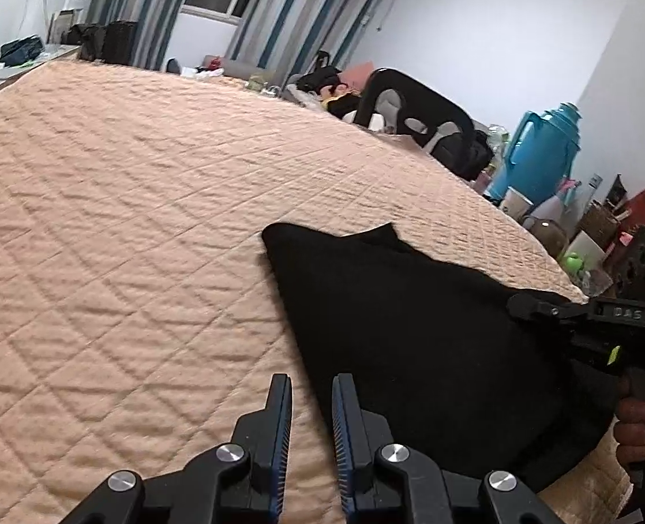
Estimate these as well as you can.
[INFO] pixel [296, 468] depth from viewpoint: 127 mm
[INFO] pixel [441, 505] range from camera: 57 mm
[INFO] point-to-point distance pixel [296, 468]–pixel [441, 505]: 85 mm
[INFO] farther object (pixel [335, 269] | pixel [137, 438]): pixel [335, 269]
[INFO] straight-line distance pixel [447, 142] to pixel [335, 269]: 922 mm
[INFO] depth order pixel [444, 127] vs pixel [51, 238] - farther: pixel [444, 127]
